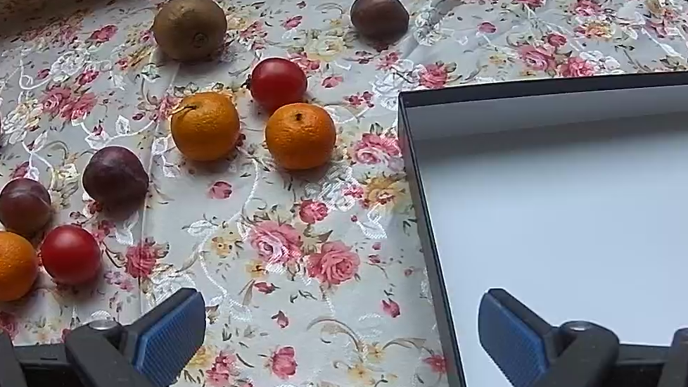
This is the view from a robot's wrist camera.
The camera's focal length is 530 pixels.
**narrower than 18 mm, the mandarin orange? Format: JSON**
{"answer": false}

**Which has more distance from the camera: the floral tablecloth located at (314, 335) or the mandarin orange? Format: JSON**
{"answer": "mandarin orange"}

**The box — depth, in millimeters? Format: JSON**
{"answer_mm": 282}

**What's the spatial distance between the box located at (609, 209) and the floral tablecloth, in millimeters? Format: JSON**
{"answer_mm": 183}

